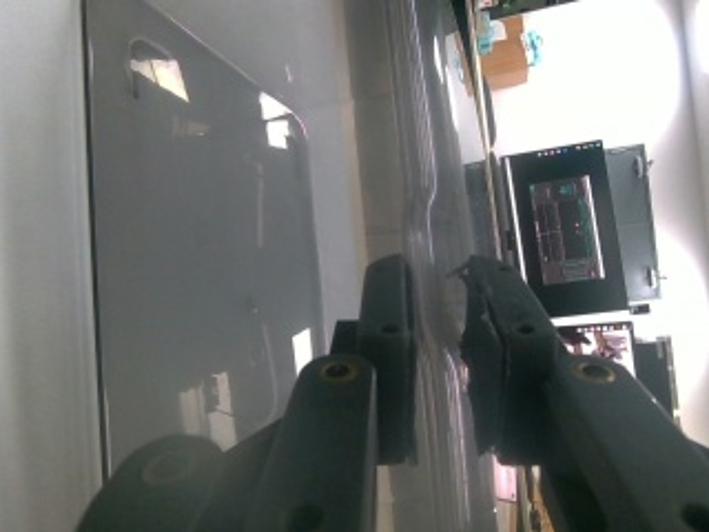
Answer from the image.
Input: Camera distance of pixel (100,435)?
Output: I'd say 14.2 centimeters.
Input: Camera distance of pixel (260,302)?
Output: I'd say 23.2 centimeters.
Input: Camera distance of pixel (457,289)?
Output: I'd say 9.5 centimeters.
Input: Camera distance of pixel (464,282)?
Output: I'd say 9.6 centimeters.
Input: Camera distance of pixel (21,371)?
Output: I'd say 12.5 centimeters.
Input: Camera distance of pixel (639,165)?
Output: I'd say 375.7 centimeters.
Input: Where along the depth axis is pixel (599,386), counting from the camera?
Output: Roughly 6.3 centimeters.
